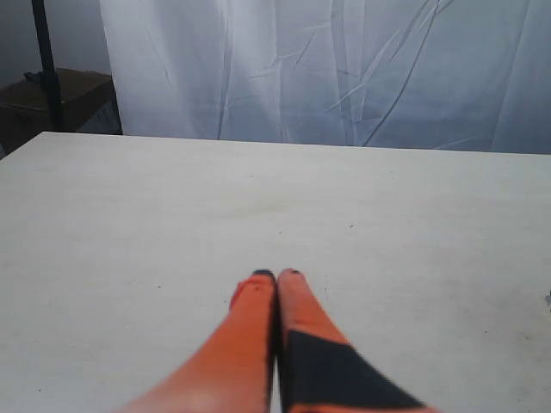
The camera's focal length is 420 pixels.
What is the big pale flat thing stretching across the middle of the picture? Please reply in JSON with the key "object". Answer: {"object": "tabletop"}
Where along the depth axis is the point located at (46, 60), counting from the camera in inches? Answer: 29.5 inches or so.
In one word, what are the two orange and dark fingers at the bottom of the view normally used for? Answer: Gripping
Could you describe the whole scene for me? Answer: The view looks across a mostly bare, pale tabletop, with blurry orange and dark gripper fingers reaching in from the bottom. Behind the table hangs a wrinkled bluish-grey sheet, and at the upper left there's a dark upright pole next to a brown, box-like shape. A small part of something dark just peeks in at the right edge.
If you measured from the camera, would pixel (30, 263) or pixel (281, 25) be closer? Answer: Pixel (30, 263), I think.
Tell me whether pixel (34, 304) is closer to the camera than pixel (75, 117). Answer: yes
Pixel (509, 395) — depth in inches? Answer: The depth is 12.0 inches.
